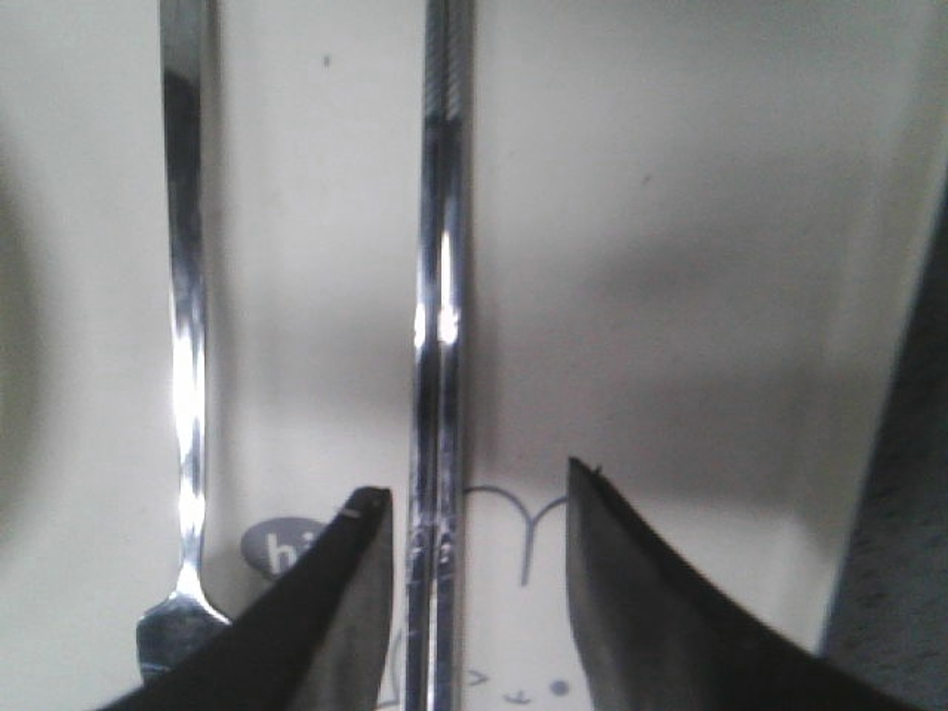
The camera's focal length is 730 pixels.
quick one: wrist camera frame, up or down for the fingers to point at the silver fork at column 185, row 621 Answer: down
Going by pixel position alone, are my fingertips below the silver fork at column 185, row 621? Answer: no
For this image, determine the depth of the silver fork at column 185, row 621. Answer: 15.7 cm
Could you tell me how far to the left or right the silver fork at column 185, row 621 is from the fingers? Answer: 6.4 cm left
